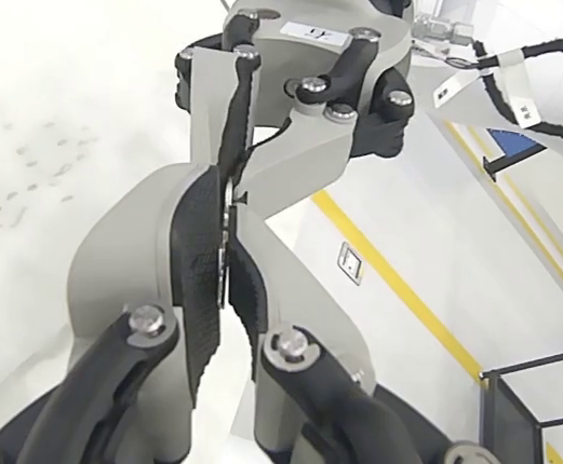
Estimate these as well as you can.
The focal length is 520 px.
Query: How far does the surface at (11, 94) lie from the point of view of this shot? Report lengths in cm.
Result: About 30.7 centimeters.
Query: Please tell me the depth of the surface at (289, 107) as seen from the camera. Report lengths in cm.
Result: 20.0 centimeters from the camera.
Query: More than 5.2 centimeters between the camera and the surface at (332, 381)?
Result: Yes
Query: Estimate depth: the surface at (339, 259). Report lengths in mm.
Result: It's 1878 millimeters away.
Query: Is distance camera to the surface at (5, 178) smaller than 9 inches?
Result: No
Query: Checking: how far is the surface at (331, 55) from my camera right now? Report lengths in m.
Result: About 0.184 meters from the camera.
